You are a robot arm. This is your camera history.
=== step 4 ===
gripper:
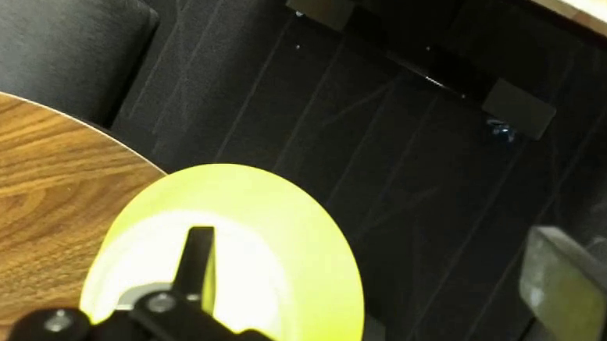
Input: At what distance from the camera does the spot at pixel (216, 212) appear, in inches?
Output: About 11.4 inches.
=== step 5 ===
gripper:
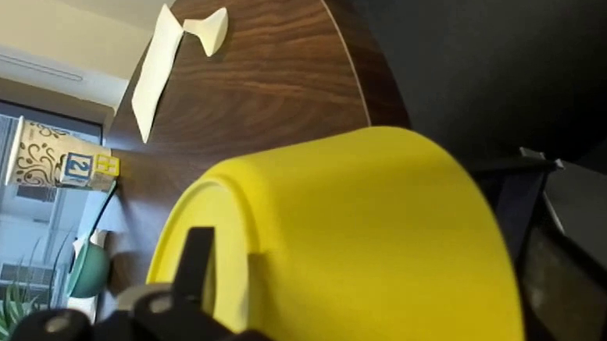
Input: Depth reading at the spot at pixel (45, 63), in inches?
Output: Roughly 64.7 inches from the viewpoint.
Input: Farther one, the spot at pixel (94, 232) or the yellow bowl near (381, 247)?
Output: The more distant is the spot at pixel (94, 232).
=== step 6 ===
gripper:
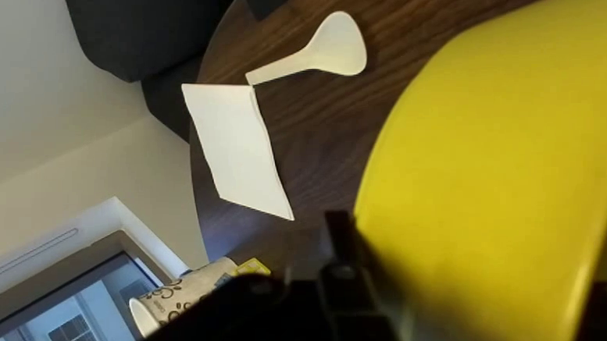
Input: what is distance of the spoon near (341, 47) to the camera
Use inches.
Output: The camera is 13.6 inches from the spoon near (341, 47).
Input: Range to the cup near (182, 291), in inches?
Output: Around 23.2 inches.
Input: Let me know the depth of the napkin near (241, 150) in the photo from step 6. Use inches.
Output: The napkin near (241, 150) in the photo from step 6 sits about 20.3 inches away.
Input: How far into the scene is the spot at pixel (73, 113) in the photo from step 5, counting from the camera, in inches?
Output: The depth is 68.2 inches.
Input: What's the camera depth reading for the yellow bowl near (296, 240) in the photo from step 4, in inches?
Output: The depth is 12.0 inches.
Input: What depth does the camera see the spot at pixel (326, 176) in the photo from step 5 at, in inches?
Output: Roughly 7.1 inches.
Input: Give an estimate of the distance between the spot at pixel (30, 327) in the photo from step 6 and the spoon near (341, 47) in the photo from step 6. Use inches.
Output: I get 57.0 inches.
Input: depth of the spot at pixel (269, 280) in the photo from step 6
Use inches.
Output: That's 4.8 inches.
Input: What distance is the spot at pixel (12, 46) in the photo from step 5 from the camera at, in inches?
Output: Its depth is about 62.4 inches.
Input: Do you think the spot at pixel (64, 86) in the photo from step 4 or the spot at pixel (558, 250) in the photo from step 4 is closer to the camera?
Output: The spot at pixel (558, 250) in the photo from step 4, I think.
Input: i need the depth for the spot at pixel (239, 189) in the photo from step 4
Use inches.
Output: About 12.6 inches from the camera.
